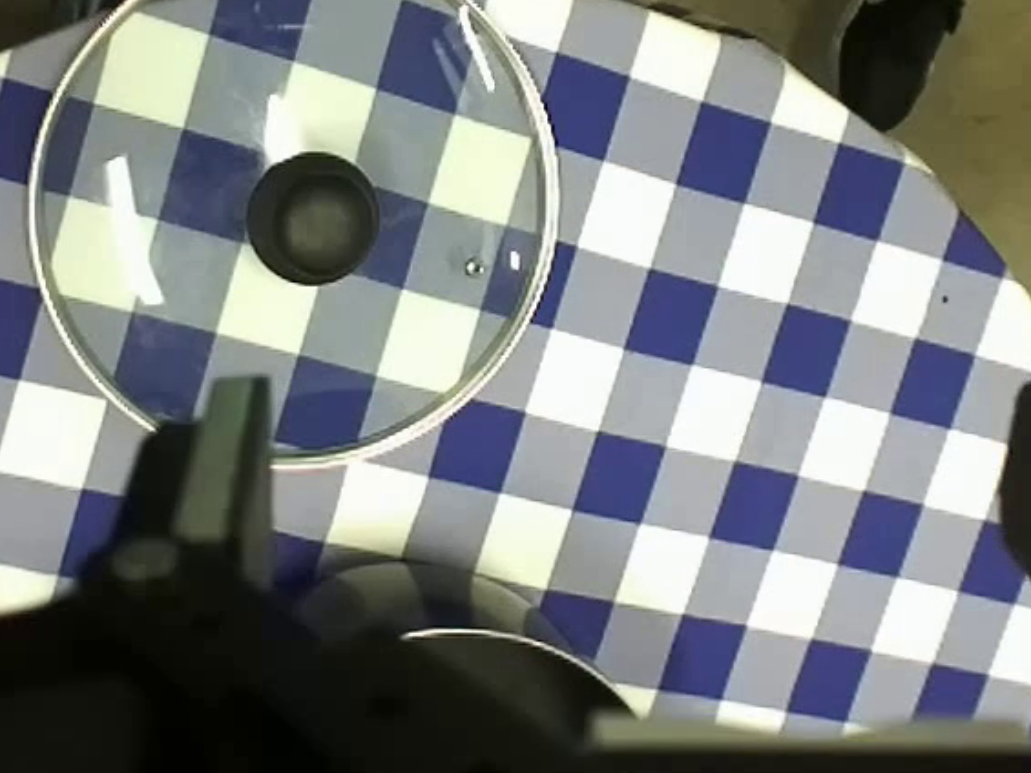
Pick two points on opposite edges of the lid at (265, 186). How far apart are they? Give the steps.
Real size ≈ 24.4 cm
Endpoints: (46, 121), (546, 271)
Size in pixels = √((546 - 46)² + (271 - 121)²) = 522 px
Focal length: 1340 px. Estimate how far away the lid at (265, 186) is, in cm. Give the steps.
Distance = focal length · real size / size in pixels = 1340 · 24.4 / 522 = 62.6 cm
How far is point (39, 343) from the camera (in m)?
0.61
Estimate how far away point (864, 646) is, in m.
0.74
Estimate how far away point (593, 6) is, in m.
0.64
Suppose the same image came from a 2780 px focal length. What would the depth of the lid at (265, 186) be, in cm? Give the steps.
Distance = focal length · real size / size in pixels = 2780 · 24.4 / 522 = 129.9 cm
